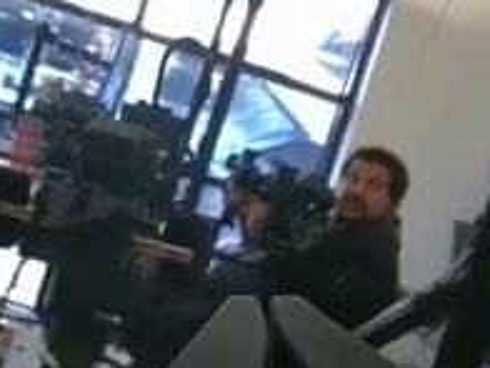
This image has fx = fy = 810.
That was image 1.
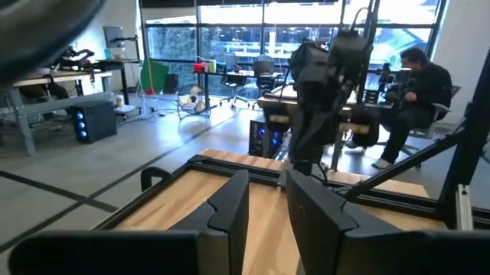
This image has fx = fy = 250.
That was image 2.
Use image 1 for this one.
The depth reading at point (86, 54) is 4.52 m.
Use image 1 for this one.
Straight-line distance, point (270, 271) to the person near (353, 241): 0.26 m.
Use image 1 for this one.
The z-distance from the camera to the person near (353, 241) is 2.40 m.
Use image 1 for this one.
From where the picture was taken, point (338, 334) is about 0.09 m away.
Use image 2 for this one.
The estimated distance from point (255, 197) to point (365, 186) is 0.31 m.
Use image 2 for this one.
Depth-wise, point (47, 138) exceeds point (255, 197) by 2.80 m.
